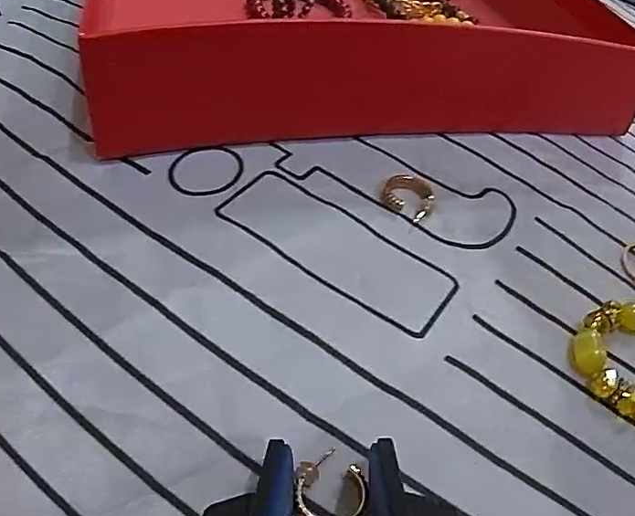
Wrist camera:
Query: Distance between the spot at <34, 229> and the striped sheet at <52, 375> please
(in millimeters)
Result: approximately 55 millimeters
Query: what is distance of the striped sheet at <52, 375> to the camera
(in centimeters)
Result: approximately 13.2 centimeters
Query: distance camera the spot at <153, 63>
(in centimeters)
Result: approximately 16.2 centimeters
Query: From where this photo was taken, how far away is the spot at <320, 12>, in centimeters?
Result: approximately 28.7 centimeters
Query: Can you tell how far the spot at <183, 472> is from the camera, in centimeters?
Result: approximately 12.1 centimeters
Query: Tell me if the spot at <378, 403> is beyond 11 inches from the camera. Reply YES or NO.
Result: NO
